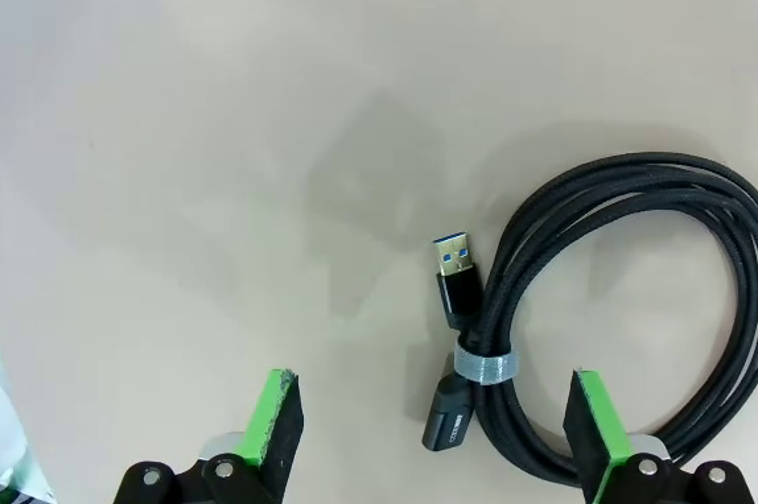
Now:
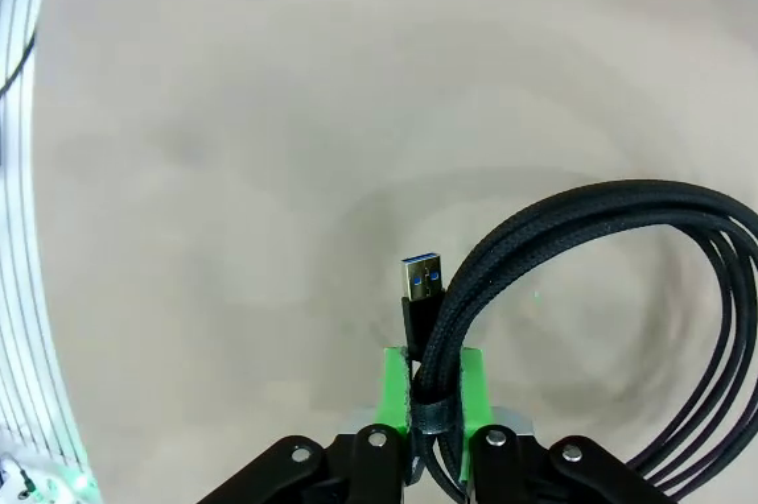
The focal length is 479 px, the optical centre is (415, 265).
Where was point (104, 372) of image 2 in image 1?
out of view
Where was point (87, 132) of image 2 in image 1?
out of view
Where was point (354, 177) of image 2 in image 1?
out of view
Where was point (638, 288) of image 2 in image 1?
out of view
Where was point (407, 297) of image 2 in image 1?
moved
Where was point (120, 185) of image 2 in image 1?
out of view
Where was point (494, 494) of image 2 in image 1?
on the gripper
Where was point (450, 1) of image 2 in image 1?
out of view
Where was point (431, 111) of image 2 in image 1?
out of view
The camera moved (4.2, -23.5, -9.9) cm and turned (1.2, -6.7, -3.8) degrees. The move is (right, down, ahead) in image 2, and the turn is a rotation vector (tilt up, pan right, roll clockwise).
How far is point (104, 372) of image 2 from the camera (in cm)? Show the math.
In image 1: out of view, so can't triangulate
Estimated depth ≈ 22.4 cm
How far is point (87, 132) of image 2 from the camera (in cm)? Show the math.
In image 1: out of view, so can't triangulate
Estimated depth ≈ 18.6 cm
